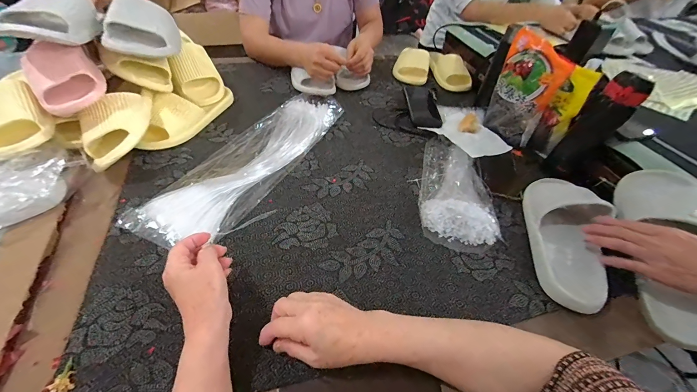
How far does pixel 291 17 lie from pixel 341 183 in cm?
69.7

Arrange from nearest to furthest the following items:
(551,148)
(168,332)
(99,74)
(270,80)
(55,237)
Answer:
(168,332), (55,237), (99,74), (551,148), (270,80)

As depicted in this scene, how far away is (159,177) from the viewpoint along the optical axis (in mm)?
549

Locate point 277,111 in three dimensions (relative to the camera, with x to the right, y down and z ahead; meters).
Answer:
(-0.168, -0.200, 0.710)

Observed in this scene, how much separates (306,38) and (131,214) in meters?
0.816

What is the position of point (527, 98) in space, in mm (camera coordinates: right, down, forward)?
(371, -201, 623)

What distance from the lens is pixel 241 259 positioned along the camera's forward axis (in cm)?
44.1

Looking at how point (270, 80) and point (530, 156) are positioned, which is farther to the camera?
point (270, 80)

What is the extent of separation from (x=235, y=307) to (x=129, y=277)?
162 millimetres

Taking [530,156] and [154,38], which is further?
[530,156]

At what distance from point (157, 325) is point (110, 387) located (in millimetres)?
69

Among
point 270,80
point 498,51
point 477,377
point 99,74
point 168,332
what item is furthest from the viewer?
point 270,80

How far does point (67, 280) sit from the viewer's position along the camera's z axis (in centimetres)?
41.4

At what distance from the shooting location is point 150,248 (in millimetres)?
444

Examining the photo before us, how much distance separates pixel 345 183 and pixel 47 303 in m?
0.454

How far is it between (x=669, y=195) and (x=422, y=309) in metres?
0.435

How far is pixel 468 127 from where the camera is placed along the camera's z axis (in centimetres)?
69.2

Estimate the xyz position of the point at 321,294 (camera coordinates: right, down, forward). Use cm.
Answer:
(-3.3, 12.1, 36.7)

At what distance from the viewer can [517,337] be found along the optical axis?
1.125 ft

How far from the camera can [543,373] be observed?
308mm

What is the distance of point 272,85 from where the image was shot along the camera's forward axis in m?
0.829

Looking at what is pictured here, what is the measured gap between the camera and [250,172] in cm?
56.3

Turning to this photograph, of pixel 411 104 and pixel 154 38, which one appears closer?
pixel 154 38
